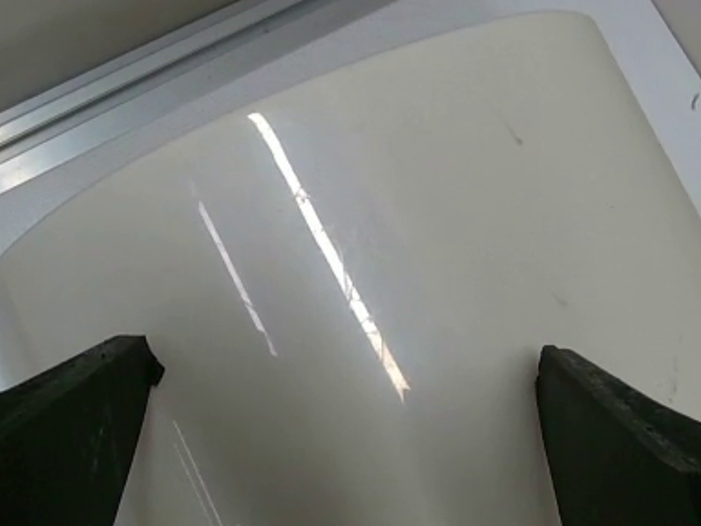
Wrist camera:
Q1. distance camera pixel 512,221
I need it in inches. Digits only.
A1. 5.8

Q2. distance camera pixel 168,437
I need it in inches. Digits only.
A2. 5.7

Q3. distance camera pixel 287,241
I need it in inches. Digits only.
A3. 5.4

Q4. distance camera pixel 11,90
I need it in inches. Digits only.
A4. 15.9

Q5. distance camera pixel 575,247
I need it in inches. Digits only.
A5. 6.0

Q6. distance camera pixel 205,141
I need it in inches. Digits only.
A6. 5.6

